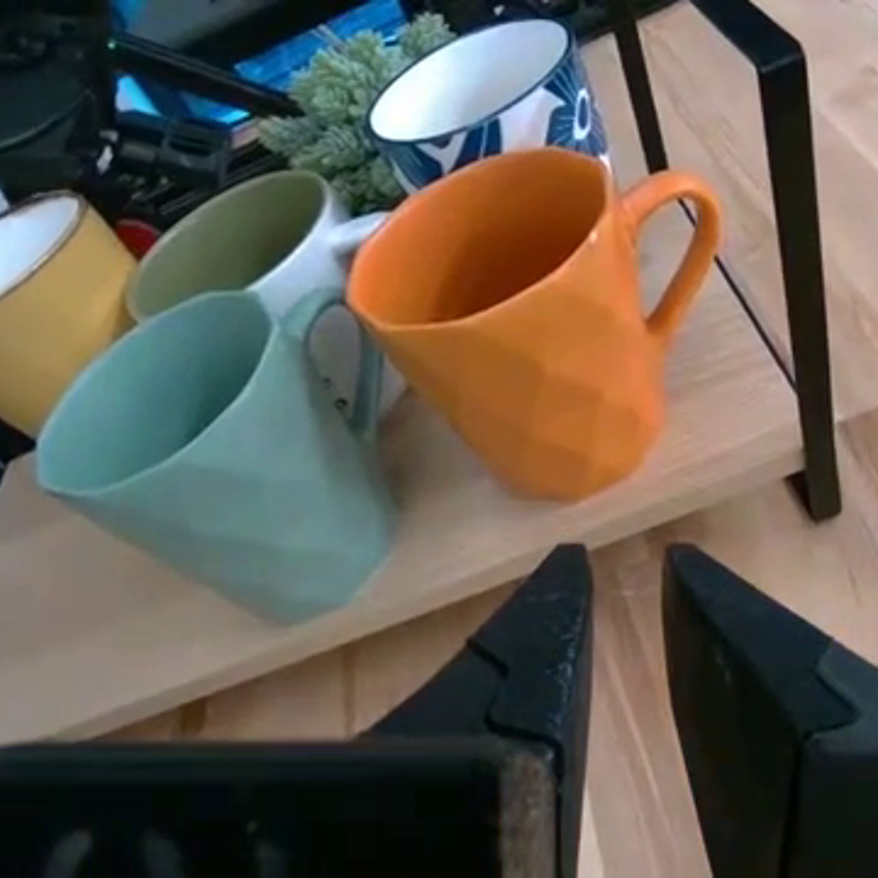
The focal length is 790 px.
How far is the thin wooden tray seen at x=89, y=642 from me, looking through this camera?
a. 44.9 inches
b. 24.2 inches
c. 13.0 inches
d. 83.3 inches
c

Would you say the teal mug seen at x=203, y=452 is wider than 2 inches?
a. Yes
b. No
a

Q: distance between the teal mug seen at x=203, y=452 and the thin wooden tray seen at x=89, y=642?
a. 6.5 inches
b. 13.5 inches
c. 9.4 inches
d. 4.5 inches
a

